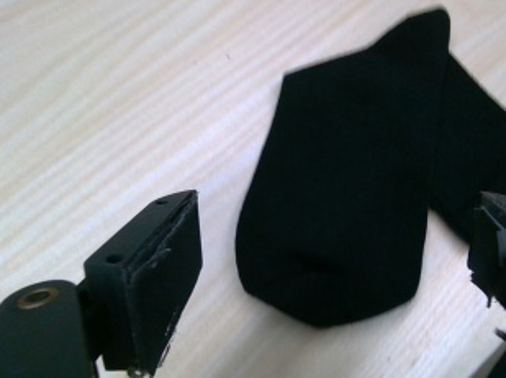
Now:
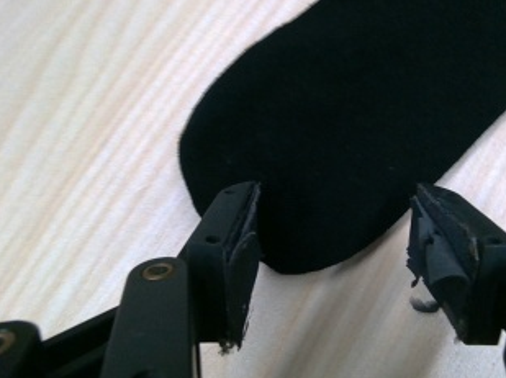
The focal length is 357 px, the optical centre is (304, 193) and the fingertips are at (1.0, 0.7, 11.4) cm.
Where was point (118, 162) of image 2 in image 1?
[76, 168]
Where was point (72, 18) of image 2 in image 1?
[76, 48]
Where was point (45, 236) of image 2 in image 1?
out of view
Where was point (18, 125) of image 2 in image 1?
[3, 118]
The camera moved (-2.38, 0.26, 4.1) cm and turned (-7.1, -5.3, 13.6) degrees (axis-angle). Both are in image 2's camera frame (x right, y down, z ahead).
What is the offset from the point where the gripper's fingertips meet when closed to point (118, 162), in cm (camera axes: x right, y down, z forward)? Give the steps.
Match in image 1: (76, 168)
Lens distortion: small
Corrected for the turn = (76, 168) rotated by (7.1, 5.3, -13.6) degrees = (114, 174)
Disparity in y = 174 − 162 = 12 px
Pixels from centre = 174 − 193 = -19 px
Depth = (focal length × move down − pixels from centre × move ahead) ÷ disparity = (357 × 0.26 − (-19) × 4.1) ÷ 12 = (92.82 − (-77.9)) ÷ 12 = 170.72 ÷ 12 = 14.2 cm
Right of the camera = (x − centre x) × depth ÷ focal length = (118 − 304) × 14.2 ÷ 357 = -7.4 cm
Down from the camera = (y − centre y) × depth ÷ focal length = (162 − 193) × 14.2 ÷ 357 = -1.2 cm
Offset = (right, down, depth) − fingertips = (-7.4, -1.2, 14.2) − (1.0, 0.7, 11.4) = (-8.4, -1.9, 2.8) cm
Would closing now pinch that exact spot? no
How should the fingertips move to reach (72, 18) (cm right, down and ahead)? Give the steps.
Match in image 1: (76, 48)
Lens distortion: small
Corrected for the turn = (76, 48) rotated by (7.1, 5.3, -13.6) degrees = (78, 59)
Disparity in y = 59 − 18 = 41 px
Pixels from centre = 59 − 193 = -134 px
Depth = (focal length × move down − pixels from centre × move ahead) ÷ disparity = (357 × 0.26 − (-134) × 4.1) ÷ 41 = (92.82 − (-549.4)) ÷ 41 = 642.22 ÷ 41 = 15.7 cm
Right of the camera = (x − centre x) × depth ÷ focal length = (72 − 304) × 15.7 ÷ 357 = -10.2 cm
Down from the camera = (y − centre y) × depth ÷ focal length = (18 − 193) × 15.7 ÷ 357 = -7.7 cm
Offset = (right, down, depth) − fingertips = (-10.2, -7.7, 15.7) − (1.0, 0.7, 11.4) = (-11.2, -8.4, 4.3) cm
Would closing now pinch that exact spot? no
